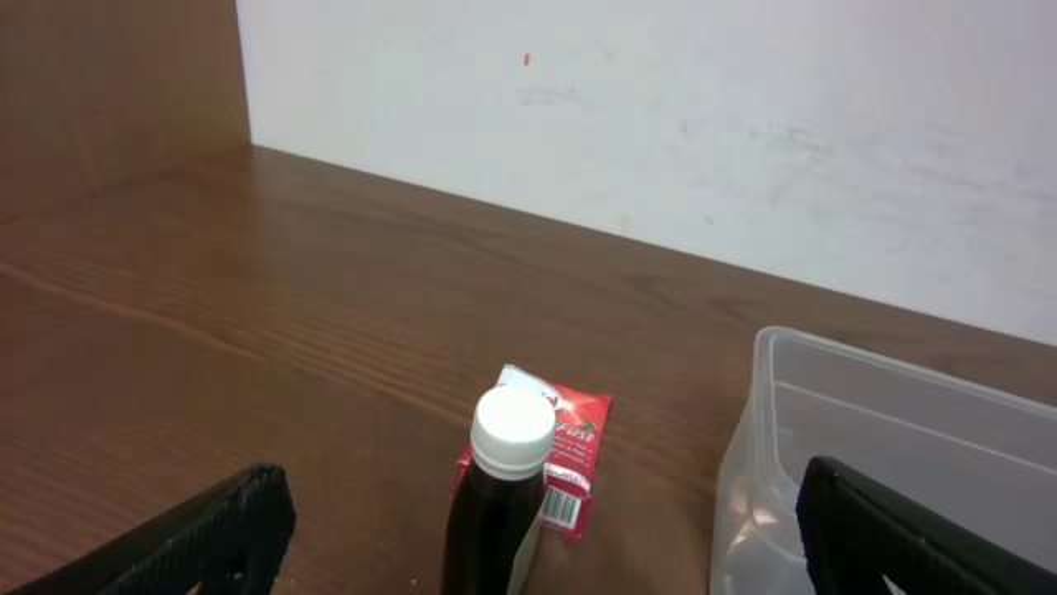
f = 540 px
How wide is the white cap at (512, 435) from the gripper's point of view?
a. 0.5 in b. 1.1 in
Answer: b. 1.1 in
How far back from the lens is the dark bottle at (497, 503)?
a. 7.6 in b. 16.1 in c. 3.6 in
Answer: a. 7.6 in
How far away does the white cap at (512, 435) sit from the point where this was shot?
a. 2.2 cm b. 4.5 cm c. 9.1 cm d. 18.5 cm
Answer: d. 18.5 cm
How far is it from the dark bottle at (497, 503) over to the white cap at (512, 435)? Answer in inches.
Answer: 1.1 in
